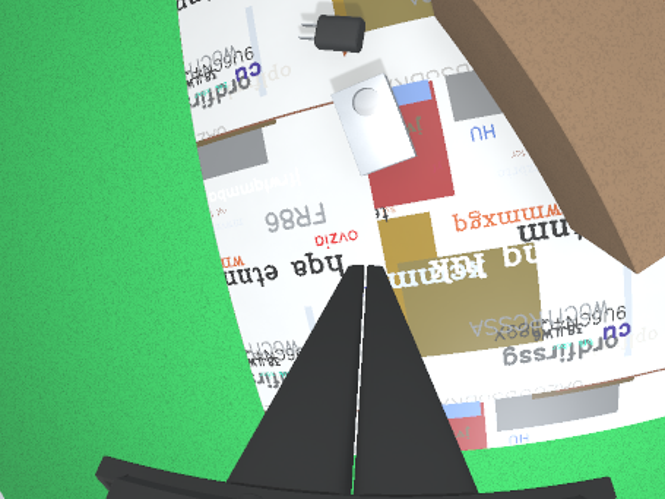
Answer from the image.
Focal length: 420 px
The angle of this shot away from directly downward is 21°.
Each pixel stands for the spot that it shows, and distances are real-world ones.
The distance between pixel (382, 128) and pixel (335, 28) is 0.10 m.
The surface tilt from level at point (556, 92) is 0°.
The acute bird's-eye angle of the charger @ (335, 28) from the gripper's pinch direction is 8°.
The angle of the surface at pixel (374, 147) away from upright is 90°.
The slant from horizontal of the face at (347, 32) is 1°.
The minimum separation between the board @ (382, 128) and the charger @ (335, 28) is 0.03 m.
